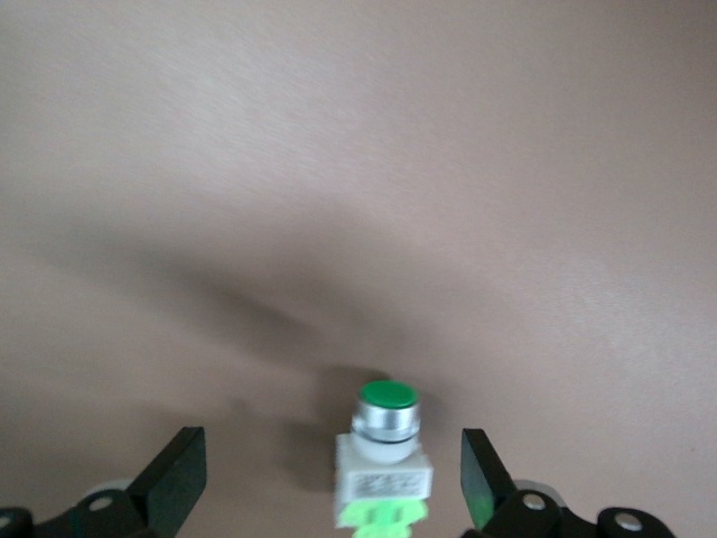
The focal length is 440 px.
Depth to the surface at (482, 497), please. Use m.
The distance from the camera to the surface at (482, 497) is 0.122 metres.

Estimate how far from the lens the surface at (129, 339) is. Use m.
The surface at (129, 339) is at a depth of 0.180 metres.

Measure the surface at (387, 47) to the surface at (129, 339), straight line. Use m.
In the real scene, the surface at (387, 47) and the surface at (129, 339) are separated by 0.160 metres, point to point.

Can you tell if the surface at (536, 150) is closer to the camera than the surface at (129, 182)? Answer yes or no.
no

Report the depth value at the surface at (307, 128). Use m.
Relative to the camera, the surface at (307, 128) sits at a depth of 0.176 metres.

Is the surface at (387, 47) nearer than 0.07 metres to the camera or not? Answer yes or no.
no

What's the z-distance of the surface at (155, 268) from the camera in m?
The surface at (155, 268) sits 0.176 metres from the camera.

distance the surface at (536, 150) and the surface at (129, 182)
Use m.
The surface at (536, 150) and the surface at (129, 182) sit about 0.173 metres from each other.

